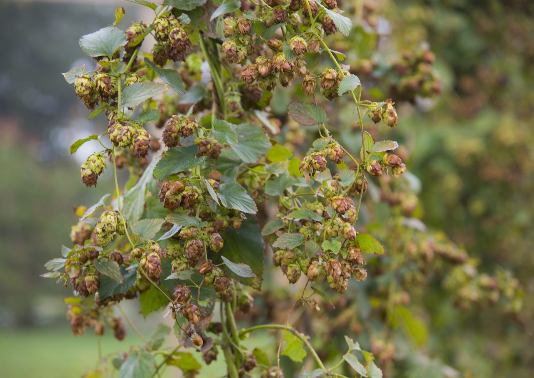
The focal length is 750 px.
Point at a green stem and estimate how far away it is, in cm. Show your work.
Pixel: (290, 330)
Edge pixels: (243, 329), (334, 373)
Apparent size = √((334 − 243)² + (373 − 329)²) = 101 px
True size ≈ 11.1 cm
Depth = focal length × true size / apparent size = 750 × 11.1 / 101 = 82.4 cm
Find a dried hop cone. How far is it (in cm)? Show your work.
Pixel: (93, 169)
Edge pixels: (85, 183), (100, 154)
Apparent size = √((100 − 85)² + (183 − 154)²) = 33 px
True size ≈ 3.2 cm
Depth = focal length × true size / apparent size = 750 × 3.2 / 33 = 72.7 cm
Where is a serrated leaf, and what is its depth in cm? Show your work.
Pixel: (139, 193)
Edge pixels: (127, 220), (157, 152)
Apparent size = √((157 − 127)² + (220 − 152)²) = 74 px
True size ≈ 8.3 cm
Depth = focal length × true size / apparent size = 750 × 8.3 / 74 = 84.1 cm
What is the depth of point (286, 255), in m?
0.742
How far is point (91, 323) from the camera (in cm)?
88.6
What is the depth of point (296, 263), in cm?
74.6
